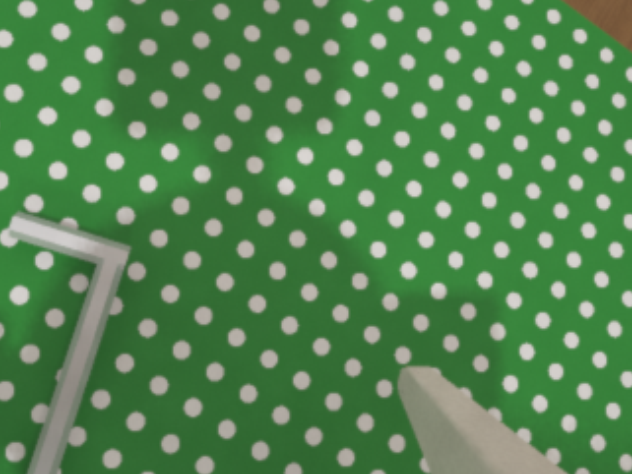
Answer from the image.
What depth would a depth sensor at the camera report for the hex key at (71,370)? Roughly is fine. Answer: 10 centimeters
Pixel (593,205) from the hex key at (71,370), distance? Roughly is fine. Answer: 14 centimeters
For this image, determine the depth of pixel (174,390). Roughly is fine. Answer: 11 centimeters
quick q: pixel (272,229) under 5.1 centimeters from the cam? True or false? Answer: false
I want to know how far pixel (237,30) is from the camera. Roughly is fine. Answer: 12 centimeters
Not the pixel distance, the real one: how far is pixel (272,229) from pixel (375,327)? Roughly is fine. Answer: 3 centimeters
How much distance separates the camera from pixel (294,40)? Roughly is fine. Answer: 13 centimeters
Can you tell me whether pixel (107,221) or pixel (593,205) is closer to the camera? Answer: pixel (107,221)
